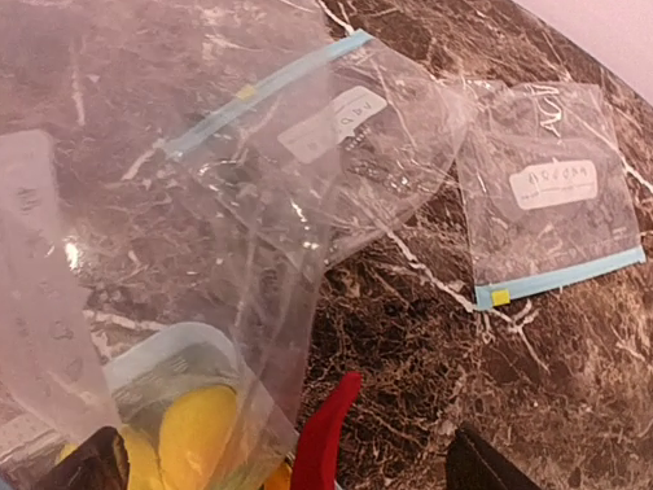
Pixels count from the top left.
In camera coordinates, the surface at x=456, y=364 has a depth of 28.1 cm.
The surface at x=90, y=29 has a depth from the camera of 28.6 cm.
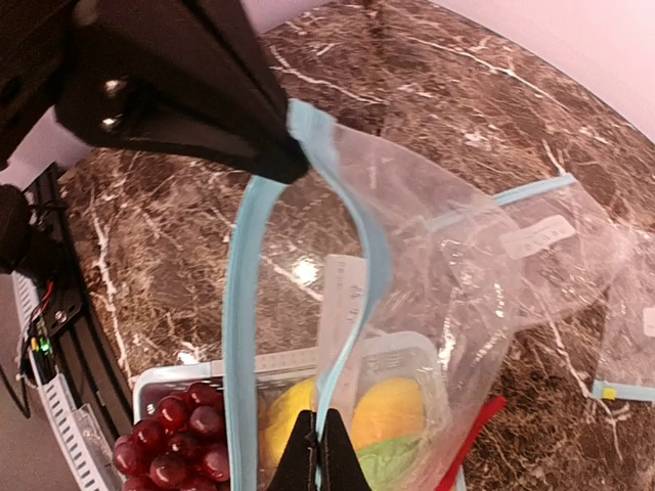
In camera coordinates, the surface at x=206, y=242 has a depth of 35.5 cm.
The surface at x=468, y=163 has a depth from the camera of 35.2 cm.
